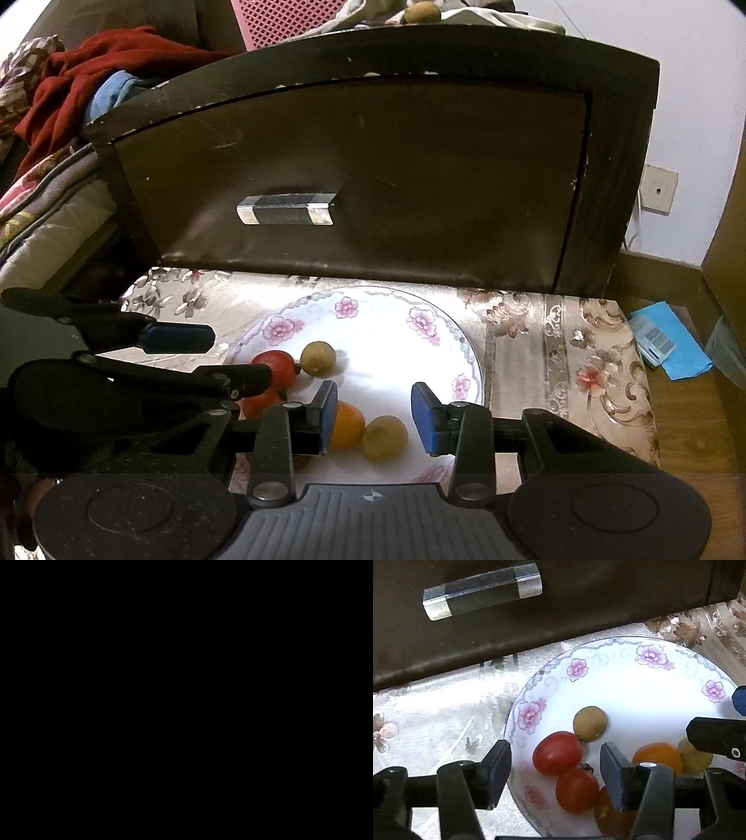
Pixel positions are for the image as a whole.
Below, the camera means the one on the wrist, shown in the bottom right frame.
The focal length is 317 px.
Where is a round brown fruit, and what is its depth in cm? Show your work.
Position in the image: (589, 723)
Edges: (578, 711), (601, 735)
Size in pixels = √((601 - 578)² + (735 - 711)²) = 33 px
Physical size ≈ 2.4 cm
Depth = focal length · physical size / size in pixels = 317 · 2.4 / 33 = 23.1 cm
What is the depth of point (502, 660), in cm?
28.6
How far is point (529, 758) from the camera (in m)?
0.212
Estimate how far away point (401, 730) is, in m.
0.251
